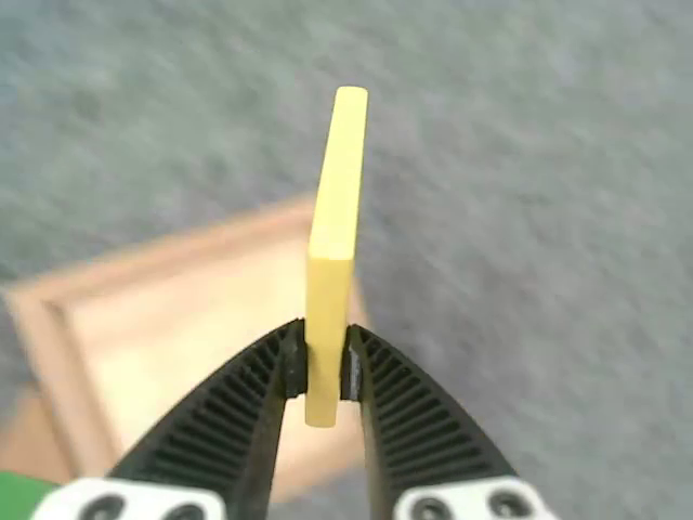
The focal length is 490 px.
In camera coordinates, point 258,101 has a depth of 218 mm.
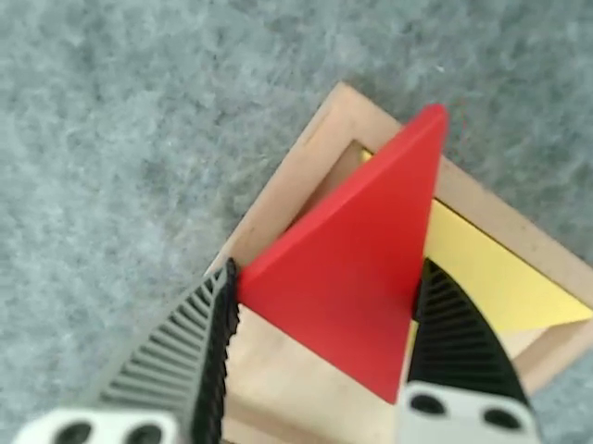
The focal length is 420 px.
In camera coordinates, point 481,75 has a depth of 100 mm.
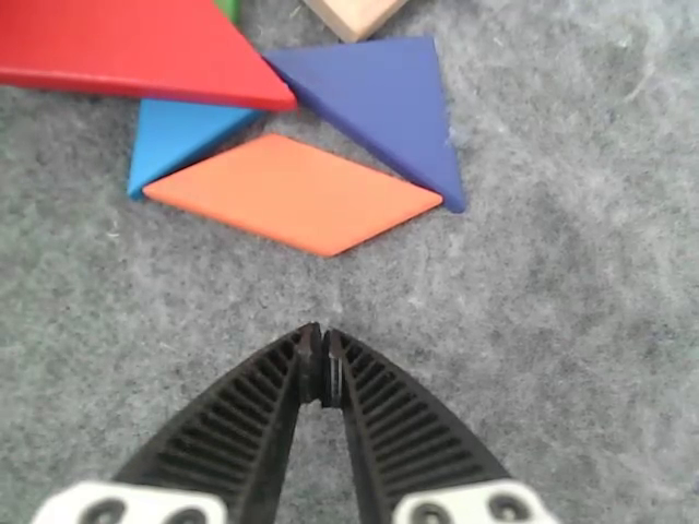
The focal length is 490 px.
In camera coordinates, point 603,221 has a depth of 154 mm.
